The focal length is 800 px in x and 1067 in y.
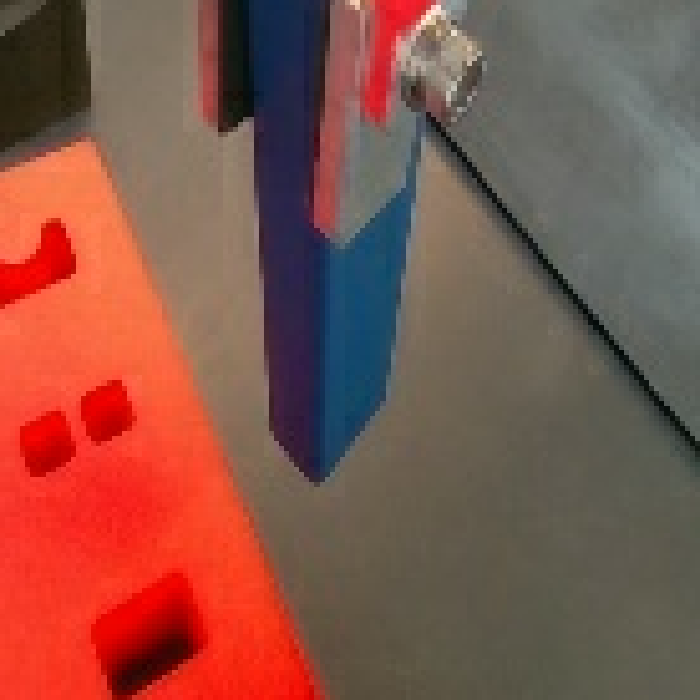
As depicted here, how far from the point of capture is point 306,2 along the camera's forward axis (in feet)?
0.394

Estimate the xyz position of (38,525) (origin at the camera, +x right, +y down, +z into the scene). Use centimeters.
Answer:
(-11.4, 4.8, 28.2)

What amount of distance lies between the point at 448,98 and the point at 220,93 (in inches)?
1.86

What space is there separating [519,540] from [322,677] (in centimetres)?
10.3

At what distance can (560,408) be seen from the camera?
40.5 centimetres

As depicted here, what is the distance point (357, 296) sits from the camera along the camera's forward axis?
0.181 meters

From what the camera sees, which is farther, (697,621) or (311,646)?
(697,621)

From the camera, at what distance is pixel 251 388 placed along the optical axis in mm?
381

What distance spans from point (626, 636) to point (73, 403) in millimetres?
245

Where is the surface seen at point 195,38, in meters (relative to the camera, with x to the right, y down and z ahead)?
(-0.096, -0.145, 0.479)

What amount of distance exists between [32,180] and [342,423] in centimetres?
20.7

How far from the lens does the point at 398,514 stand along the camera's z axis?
14.41 inches

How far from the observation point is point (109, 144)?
1.416 feet

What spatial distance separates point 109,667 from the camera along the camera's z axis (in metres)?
0.287

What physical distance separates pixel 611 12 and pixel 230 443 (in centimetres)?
26.4

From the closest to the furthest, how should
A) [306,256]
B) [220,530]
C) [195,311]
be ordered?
1. [306,256]
2. [220,530]
3. [195,311]

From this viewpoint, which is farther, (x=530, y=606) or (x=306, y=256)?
(x=530, y=606)

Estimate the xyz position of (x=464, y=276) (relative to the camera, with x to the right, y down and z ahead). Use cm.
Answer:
(6.0, -3.0, 43.2)

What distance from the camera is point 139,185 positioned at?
0.422 m

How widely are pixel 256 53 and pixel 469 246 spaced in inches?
12.40

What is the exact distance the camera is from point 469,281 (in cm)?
43.0

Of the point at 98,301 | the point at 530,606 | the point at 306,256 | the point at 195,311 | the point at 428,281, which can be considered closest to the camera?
the point at 306,256

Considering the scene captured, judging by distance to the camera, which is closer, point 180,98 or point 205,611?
point 205,611
